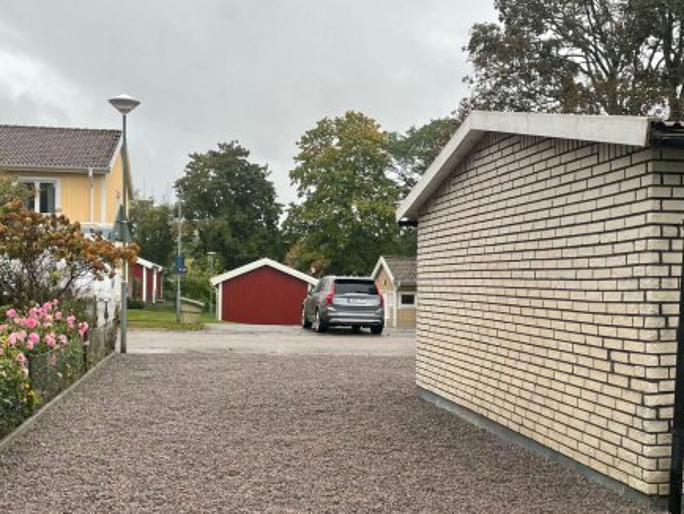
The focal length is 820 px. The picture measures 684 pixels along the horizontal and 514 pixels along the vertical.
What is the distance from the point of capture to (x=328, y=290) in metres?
26.4

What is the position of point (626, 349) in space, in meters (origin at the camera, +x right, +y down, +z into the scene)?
(2.05, 0.67, 5.86)

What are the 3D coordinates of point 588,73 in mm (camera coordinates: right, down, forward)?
(8965, -6654, 29944)

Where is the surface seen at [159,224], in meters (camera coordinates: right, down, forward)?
(-11.76, -2.06, 52.85)

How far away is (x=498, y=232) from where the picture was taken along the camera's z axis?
859cm

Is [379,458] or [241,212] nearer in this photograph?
[379,458]

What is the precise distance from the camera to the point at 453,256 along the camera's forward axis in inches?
397

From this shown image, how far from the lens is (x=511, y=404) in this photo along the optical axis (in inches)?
317

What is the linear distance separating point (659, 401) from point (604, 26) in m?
27.5

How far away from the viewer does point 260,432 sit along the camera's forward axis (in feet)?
27.9

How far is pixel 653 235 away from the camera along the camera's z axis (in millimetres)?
5593

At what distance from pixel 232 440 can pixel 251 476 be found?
1546 mm

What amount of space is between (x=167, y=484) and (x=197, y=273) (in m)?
42.6

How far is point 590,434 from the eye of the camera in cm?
642

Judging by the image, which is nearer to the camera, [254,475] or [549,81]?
[254,475]

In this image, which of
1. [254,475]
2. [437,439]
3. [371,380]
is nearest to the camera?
[254,475]

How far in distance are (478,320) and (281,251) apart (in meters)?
55.5

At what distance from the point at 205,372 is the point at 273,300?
1124 inches

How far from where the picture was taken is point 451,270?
1012 cm

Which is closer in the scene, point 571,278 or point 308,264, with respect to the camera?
point 571,278

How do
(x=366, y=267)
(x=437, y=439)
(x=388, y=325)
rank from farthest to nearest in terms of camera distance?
(x=366, y=267) > (x=388, y=325) > (x=437, y=439)

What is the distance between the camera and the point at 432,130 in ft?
208

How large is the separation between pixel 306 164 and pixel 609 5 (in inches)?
1145
